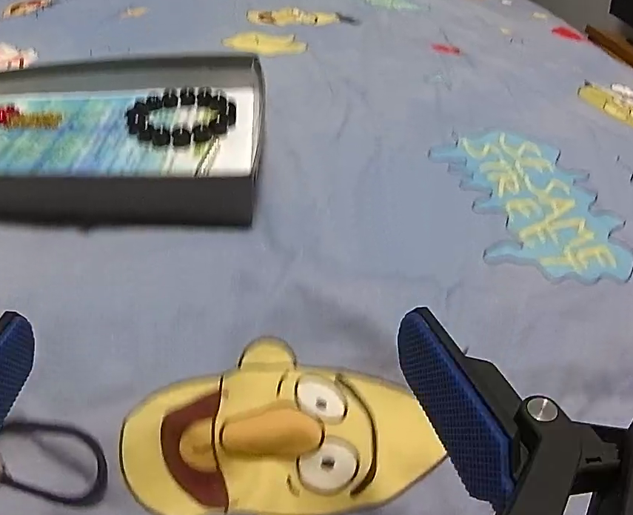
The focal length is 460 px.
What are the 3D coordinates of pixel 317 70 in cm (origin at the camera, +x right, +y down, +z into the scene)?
(0.6, -18.4, 42.7)

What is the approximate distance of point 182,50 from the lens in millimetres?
456

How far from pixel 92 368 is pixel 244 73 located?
0.949ft

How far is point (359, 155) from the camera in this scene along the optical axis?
12.51 inches

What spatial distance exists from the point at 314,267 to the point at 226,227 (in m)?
0.059

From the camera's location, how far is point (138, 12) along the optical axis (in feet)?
1.883

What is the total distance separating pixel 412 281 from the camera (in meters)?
0.230

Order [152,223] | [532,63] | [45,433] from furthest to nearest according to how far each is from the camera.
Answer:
[532,63] → [152,223] → [45,433]

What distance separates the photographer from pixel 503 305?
22.9 cm

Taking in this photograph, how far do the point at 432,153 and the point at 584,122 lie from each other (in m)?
0.225

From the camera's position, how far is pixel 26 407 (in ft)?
0.528

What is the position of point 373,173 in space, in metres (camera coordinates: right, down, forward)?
(0.039, -0.055, 0.302)

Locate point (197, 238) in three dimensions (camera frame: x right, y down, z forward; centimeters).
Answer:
(-6.3, -0.9, 23.6)

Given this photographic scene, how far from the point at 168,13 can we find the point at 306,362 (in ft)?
1.935

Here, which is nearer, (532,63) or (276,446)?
(276,446)

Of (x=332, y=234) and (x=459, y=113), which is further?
(x=459, y=113)

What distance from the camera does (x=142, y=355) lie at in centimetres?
18.6

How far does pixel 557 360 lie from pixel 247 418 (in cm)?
15.7

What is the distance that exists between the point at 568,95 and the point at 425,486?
47.7cm

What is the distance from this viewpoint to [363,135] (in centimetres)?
33.7

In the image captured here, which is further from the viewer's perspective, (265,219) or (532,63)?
(532,63)

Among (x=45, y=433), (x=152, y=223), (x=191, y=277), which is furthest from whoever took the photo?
(x=152, y=223)

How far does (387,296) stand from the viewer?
21.4cm
